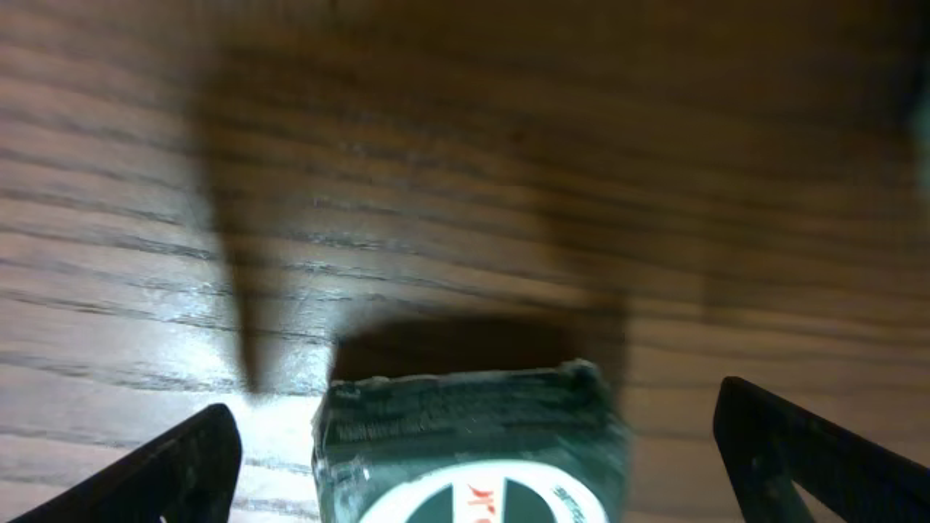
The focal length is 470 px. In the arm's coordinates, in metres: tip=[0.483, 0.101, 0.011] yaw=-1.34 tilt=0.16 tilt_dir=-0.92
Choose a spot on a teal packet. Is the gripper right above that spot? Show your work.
Teal packet: pixel (470, 448)
Spot straight below the gripper: (459, 432)
Offset right in the picture ≈ 0.001 m
Offset up in the picture ≈ 0.003 m
Picture right, in the arm's axes = (cos(yaw), sin(yaw)) = (cos(-1.34), sin(-1.34)) = (0.229, -0.973)
Picture up, in the arm's axes = (-sin(yaw), cos(yaw)) = (0.973, 0.229)
Move = offset right * picture right + offset up * picture up = 0.001 * (0.229, -0.973) + 0.003 * (0.973, 0.229) = (0.003, 0.000) m
Goal = tip + move = (0.483, 0.101) + (0.003, 0.000) = (0.486, 0.101) m
Distance to move = sqrt(0.003^2 + 0.000^2) = 0.003 m
Lined up (within 0.02 m)? 0.003 < 0.02, so yes
